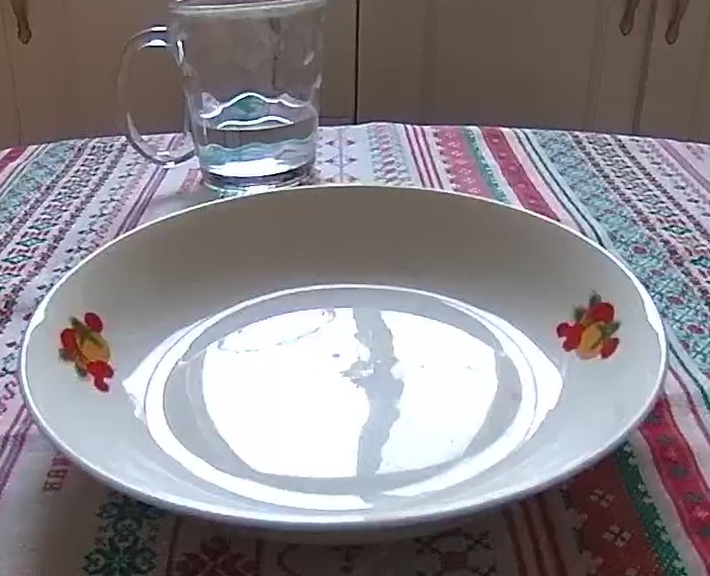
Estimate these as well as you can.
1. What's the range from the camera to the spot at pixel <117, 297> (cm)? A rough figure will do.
Looks like 24 centimeters.
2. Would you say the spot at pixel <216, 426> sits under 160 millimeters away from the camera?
no
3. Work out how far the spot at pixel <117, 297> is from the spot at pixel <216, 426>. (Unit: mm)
Straight line: 61 millimeters.
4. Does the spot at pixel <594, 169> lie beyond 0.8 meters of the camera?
no
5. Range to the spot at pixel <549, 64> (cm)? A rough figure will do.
92 centimeters or so.
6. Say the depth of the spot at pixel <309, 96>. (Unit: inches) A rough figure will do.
Around 14 inches.
